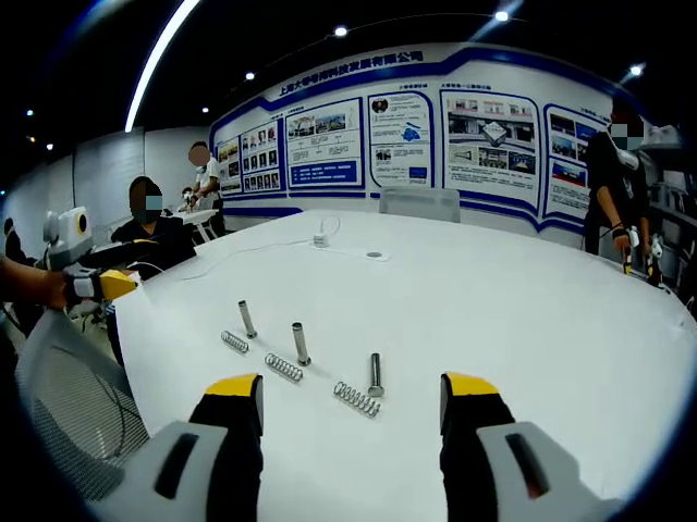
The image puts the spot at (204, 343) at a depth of 0.3 m.
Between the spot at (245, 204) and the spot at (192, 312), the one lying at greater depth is the spot at (245, 204).
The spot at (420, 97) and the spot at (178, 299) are 2.4 m apart.
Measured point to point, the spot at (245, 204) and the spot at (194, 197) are 1.5 m apart.
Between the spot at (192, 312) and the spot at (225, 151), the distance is 4.3 m.
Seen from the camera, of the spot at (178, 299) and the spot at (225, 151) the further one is the spot at (225, 151).
